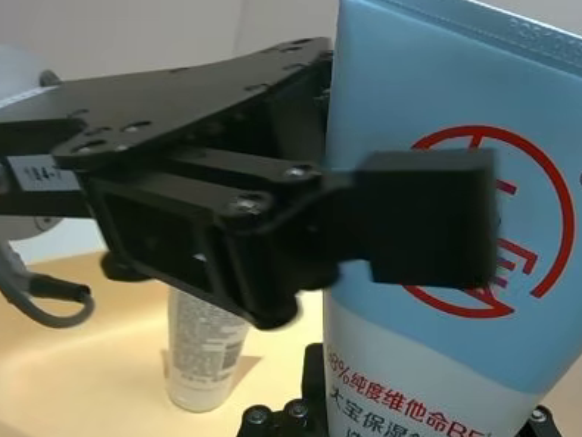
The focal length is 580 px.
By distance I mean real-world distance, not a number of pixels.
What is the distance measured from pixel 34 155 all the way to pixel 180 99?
41mm

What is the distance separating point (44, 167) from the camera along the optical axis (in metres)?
0.14

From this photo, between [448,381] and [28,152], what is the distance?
10.8cm

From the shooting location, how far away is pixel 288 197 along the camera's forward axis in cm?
9.7

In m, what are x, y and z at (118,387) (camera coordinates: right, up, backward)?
(-0.130, -0.129, -0.448)

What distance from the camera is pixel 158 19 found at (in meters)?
0.70

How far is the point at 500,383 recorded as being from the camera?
10.6cm

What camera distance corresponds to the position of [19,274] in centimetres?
20.4

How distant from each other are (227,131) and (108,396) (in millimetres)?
379

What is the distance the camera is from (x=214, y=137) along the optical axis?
112mm

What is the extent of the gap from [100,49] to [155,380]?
1.322 feet

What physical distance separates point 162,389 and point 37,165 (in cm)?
34.6

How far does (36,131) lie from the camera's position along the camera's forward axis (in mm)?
139

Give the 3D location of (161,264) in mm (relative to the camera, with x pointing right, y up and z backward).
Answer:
(-23, -8, -105)

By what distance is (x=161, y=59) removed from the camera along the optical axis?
2.396 ft

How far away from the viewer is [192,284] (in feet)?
0.34

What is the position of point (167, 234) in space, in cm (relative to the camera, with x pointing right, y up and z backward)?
(-2.0, -0.3, -10.0)
